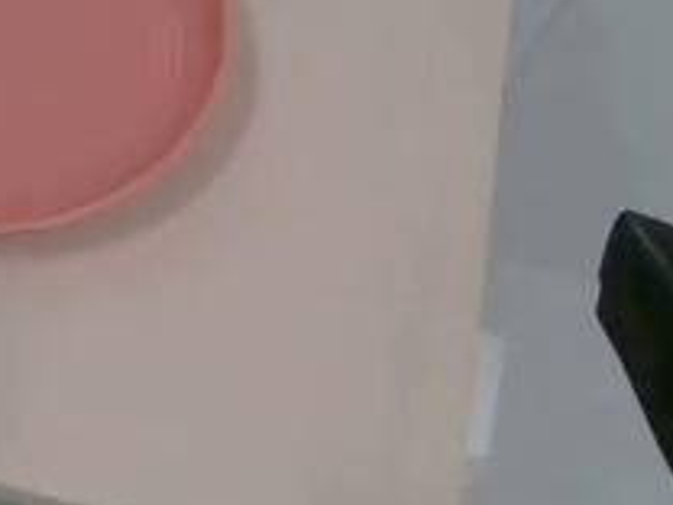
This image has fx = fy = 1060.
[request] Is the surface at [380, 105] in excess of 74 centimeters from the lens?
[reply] No
